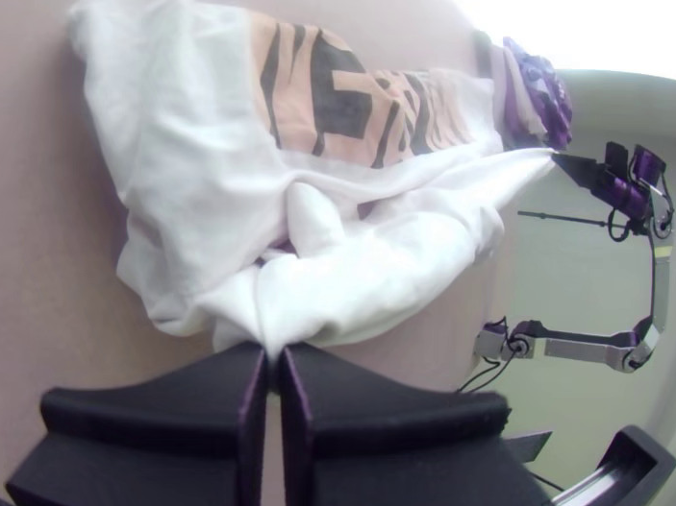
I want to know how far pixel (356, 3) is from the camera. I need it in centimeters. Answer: Approximately 26cm.
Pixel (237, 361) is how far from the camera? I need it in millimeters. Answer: 74mm, roughly.
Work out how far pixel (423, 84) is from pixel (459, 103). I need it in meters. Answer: Close to 0.10m.
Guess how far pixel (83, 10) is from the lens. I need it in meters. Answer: Pixel (83, 10) sits about 0.09m away.
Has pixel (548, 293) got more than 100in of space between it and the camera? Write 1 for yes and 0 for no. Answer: 0
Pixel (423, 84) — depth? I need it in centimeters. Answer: Looks like 34cm.
